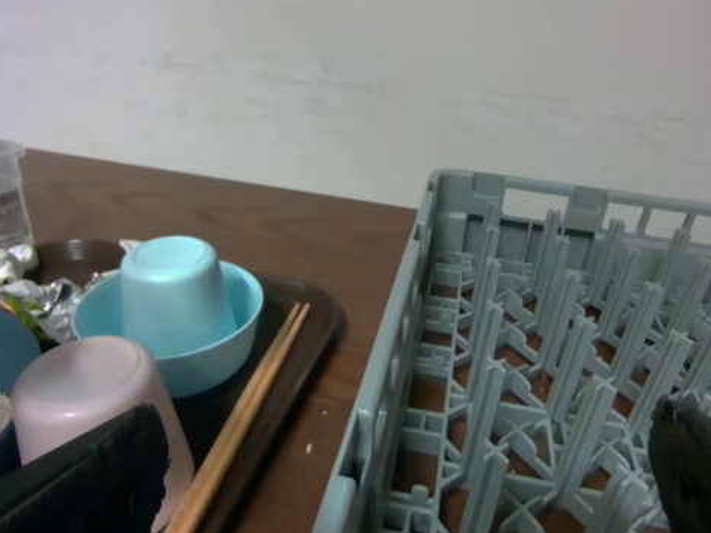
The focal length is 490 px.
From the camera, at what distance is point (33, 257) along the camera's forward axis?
448 mm

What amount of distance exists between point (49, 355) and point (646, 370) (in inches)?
14.57

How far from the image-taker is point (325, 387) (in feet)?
1.131

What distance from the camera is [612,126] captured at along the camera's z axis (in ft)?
1.674

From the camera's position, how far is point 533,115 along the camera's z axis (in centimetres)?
52.9

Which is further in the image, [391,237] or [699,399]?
[391,237]

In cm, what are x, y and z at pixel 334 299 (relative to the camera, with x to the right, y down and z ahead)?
(-1.8, 3.0, 43.9)

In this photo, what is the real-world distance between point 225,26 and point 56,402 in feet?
1.636

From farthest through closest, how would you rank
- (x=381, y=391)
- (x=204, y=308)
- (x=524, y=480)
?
(x=204, y=308)
(x=524, y=480)
(x=381, y=391)

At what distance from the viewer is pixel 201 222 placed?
1.847ft

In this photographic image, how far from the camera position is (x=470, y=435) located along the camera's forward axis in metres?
0.265

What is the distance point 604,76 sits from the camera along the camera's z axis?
49.1 centimetres

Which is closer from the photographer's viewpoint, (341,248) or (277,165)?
(341,248)

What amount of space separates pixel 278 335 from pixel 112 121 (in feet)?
1.571

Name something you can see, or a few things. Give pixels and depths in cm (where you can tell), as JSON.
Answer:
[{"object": "white cup", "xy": [92, 405], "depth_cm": 21.5}, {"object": "rack", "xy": [598, 376]}, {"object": "chopsticks", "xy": [258, 396], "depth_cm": 32.0}]

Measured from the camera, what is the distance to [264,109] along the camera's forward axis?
0.617 m

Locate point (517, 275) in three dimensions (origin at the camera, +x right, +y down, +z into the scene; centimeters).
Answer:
(15.1, 0.9, 44.6)

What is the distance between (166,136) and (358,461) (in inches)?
23.62
